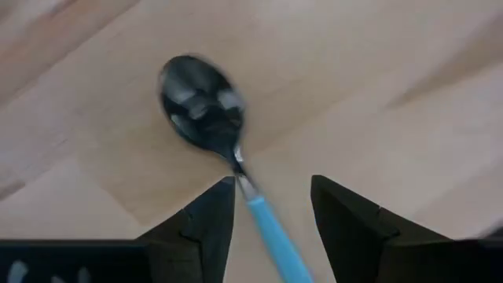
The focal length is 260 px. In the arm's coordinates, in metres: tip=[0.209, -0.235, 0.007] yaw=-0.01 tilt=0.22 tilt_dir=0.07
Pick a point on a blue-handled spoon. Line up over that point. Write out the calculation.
Blue-handled spoon: at (236, 169)
Going straight down, the gripper lands at: (261, 164)
Gap right in the image ≈ -0.014 m
Gap up in the image ≈ 0.000 m
Image right, in the arm's axes = (cos(yaw), sin(yaw)) = (cos(-0.01), sin(-0.01)) = (1.000, -0.010)
Image up, in the arm's axes = (-sin(yaw), cos(yaw)) = (0.010, 1.000)
Move = gap right × image right + gap up × image up = -0.014 × (1.000, -0.010) + 0.000 × (0.010, 1.000) = (-0.014, 0.000) m
Target = tip + move = (0.209, -0.235) + (-0.014, 0.000) = (0.195, -0.235) m
Distance to move = √((-0.014)² + 0.000²) = 0.014 m
Lined up already (within 0.02 m)? 0.014 < 0.02, so yes
